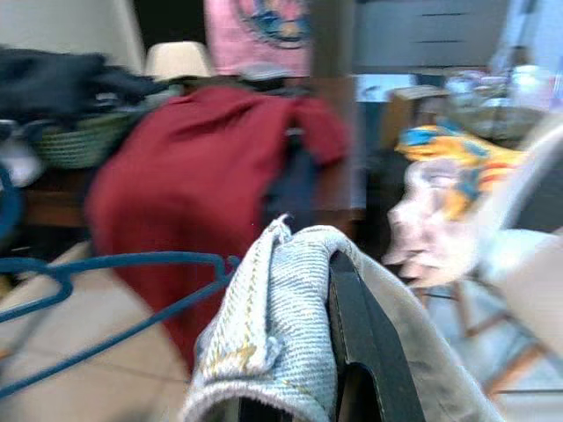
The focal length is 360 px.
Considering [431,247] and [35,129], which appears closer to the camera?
[35,129]

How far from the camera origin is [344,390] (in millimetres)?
64

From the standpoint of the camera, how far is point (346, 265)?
0.299 ft

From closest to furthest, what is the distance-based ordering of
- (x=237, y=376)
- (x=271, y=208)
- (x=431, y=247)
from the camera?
(x=237, y=376), (x=271, y=208), (x=431, y=247)

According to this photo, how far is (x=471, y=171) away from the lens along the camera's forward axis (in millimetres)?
717

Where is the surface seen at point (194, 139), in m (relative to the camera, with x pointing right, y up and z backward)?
(-0.107, 0.081, -0.439)

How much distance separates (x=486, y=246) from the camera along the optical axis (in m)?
0.64

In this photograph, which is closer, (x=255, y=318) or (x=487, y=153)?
(x=255, y=318)

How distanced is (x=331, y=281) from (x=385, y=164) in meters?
0.75

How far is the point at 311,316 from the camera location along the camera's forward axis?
7.2cm

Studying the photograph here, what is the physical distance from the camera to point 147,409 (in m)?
0.99

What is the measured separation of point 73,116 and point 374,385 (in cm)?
44.8

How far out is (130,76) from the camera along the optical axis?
485 mm

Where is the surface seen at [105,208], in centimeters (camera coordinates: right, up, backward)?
(-20.7, -0.4, -41.6)

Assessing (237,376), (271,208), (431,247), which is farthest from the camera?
(431,247)

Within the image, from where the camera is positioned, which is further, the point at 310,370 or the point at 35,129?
the point at 35,129

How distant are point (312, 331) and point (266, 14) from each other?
45.83 inches

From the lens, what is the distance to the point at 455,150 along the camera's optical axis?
30.14 inches

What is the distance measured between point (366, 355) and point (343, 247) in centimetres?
4.1

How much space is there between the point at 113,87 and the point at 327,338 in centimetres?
48.0

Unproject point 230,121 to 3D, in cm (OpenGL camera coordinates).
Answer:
(-6.3, 10.5, -44.5)

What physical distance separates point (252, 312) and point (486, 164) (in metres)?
0.78

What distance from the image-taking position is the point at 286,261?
0.09 meters
